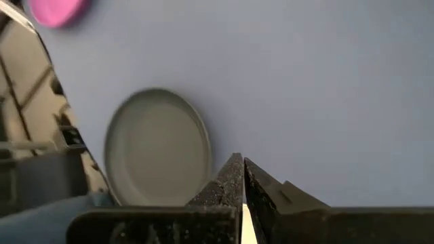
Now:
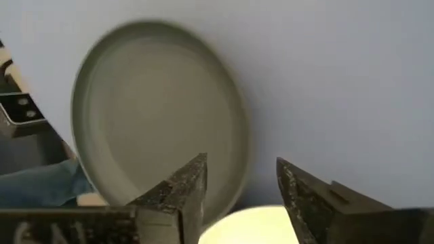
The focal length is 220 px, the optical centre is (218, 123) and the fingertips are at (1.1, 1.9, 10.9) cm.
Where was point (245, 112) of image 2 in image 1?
[209, 153]
